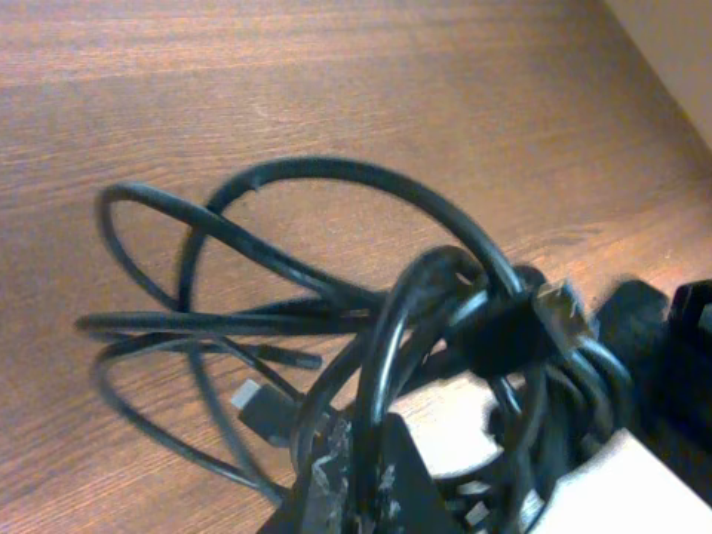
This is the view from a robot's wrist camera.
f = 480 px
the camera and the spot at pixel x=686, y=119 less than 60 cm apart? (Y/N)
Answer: N
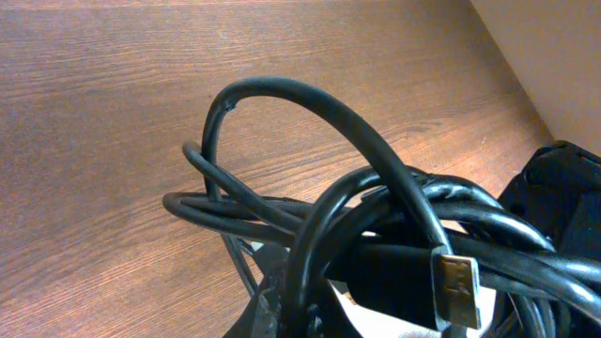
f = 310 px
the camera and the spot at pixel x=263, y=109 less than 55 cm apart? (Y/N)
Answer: Y
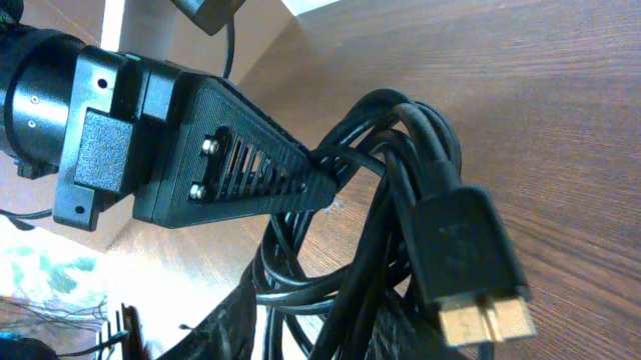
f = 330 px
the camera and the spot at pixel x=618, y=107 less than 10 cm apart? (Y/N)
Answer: N
